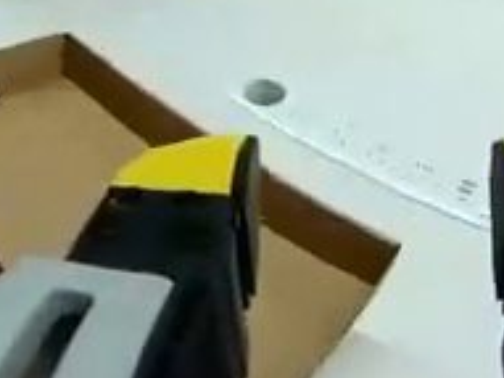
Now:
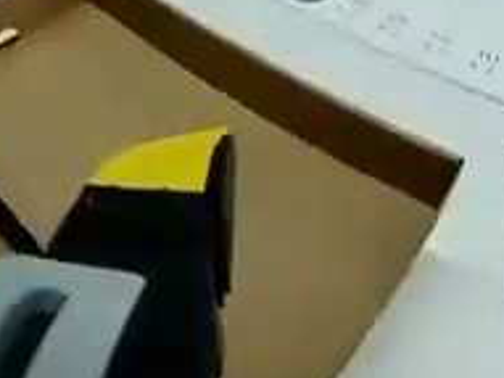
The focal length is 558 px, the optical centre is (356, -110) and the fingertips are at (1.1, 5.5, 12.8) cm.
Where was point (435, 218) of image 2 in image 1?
[370, 296]
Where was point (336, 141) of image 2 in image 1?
[284, 222]
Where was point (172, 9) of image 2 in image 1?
[145, 92]
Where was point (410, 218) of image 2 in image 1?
[349, 291]
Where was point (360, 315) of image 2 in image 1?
[302, 368]
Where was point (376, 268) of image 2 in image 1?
[320, 328]
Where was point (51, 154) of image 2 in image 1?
[26, 202]
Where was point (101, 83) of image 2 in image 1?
[75, 149]
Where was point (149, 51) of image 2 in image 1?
[119, 128]
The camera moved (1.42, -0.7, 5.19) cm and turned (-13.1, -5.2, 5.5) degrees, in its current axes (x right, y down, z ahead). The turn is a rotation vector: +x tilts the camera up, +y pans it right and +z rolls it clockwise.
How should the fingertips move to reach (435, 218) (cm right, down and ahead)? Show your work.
Same point in image 1: (370, 296)
Lens distortion: too large to triangulate
Estimated depth ≈ 25.2 cm
Right of the camera ≈ 4.1 cm
Down from the camera ≈ 17.1 cm
From the fingertips = (right, down, depth) - fingertips = (4.1, 17.1, 25.2) - (1.1, 5.5, 12.8) = (3.0, 11.6, 12.4) cm
Would closing now pinch that exact spot? no
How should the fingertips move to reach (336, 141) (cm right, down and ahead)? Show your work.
Same point in image 1: (284, 222)
Lens distortion: too large to triangulate
Estimated depth ≈ 28.2 cm
Right of the camera ≈ -1.1 cm
Down from the camera ≈ 13.6 cm
From the fingertips = (right, down, depth) - fingertips = (-1.1, 13.6, 28.2) - (1.1, 5.5, 12.8) = (-2.2, 8.1, 15.4) cm
Would closing now pinch that exact spot? no
